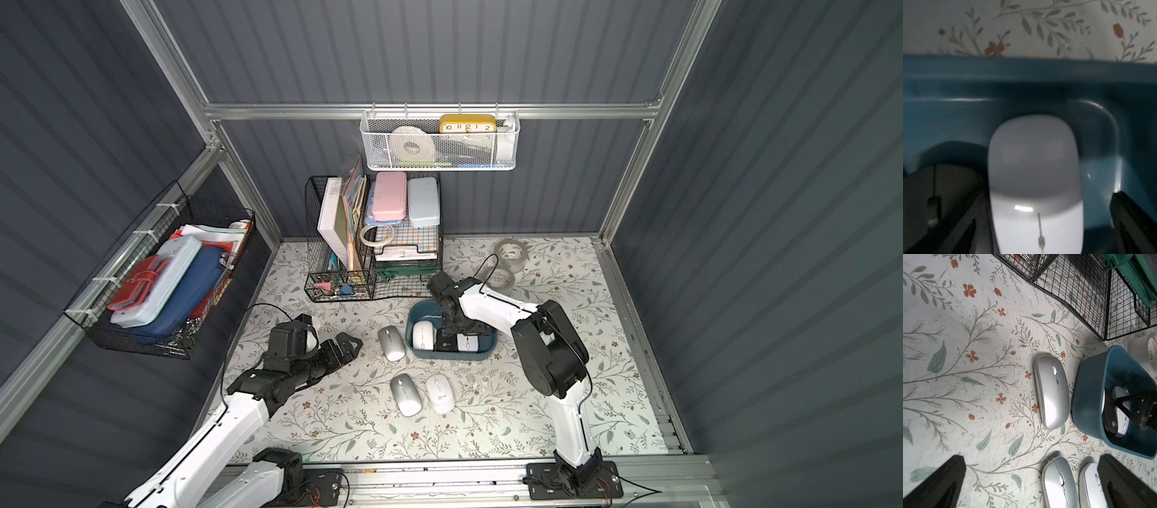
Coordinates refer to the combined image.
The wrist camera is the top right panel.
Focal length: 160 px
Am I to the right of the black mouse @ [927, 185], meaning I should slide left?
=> Yes.
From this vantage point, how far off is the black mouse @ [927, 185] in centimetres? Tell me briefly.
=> The depth of the black mouse @ [927, 185] is 9.1 centimetres.
